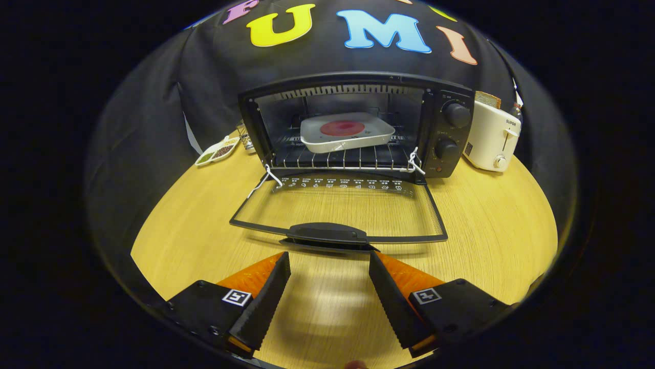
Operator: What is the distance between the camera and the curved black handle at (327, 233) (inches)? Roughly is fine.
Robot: 6 inches.
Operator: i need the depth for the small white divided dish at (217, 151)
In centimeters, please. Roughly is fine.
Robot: 43 centimeters.
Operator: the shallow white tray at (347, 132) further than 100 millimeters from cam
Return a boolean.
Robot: True
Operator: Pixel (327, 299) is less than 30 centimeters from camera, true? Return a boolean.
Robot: True
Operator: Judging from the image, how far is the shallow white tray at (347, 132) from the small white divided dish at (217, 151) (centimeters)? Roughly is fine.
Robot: 44 centimeters.
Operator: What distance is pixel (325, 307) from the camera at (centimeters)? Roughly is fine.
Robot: 13 centimeters.
